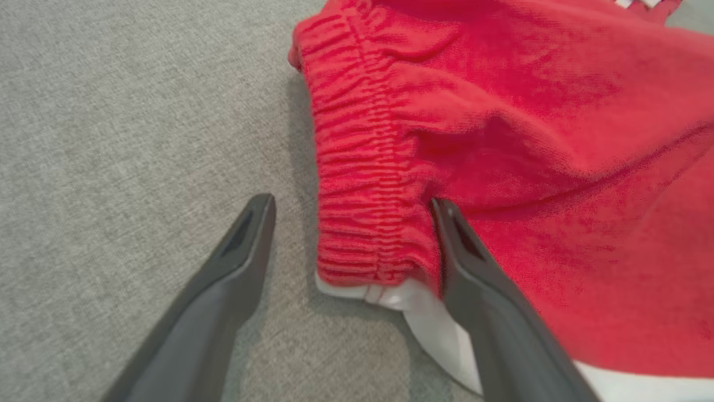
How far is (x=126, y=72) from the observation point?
13.5 centimetres

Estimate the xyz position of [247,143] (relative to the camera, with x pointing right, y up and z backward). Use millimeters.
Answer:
(-38, 20, -130)

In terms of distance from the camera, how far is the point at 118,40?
144 mm

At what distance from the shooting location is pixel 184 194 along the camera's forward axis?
0.11 meters

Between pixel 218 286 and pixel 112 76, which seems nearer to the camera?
pixel 218 286

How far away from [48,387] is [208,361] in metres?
0.05

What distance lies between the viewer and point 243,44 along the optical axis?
158mm

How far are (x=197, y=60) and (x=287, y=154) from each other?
0.06 m

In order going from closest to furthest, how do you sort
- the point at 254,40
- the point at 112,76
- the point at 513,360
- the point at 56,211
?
1. the point at 513,360
2. the point at 56,211
3. the point at 112,76
4. the point at 254,40

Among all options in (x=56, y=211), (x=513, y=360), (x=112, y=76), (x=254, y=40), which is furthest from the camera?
(x=254, y=40)

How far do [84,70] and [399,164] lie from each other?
0.405 ft

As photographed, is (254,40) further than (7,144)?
Yes

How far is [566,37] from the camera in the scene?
4.10 inches

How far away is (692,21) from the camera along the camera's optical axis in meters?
0.31

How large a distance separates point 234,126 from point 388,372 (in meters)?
0.09

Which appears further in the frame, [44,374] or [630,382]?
[630,382]

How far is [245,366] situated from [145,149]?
0.08 m

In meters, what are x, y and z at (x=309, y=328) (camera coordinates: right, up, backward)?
(-0.013, -0.034, -0.103)

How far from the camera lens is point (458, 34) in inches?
4.14

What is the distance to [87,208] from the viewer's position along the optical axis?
0.344 ft

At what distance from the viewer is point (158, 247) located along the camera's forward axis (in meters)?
0.10

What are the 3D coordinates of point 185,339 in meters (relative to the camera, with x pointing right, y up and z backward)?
(-0.029, -0.024, -0.063)

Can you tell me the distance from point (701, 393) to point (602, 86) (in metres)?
0.10
